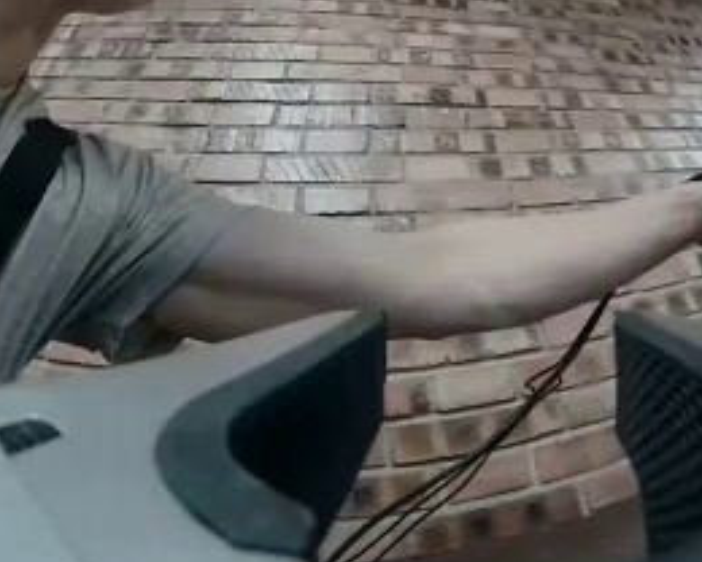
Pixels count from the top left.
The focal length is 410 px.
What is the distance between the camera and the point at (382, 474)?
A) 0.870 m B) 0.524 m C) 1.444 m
B

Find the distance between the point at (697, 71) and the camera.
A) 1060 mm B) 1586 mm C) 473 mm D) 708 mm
D

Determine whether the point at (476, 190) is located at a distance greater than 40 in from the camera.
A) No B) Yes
A

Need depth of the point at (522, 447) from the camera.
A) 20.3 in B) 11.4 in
A

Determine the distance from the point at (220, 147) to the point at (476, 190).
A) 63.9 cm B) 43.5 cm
B

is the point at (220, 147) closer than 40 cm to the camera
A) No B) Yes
A

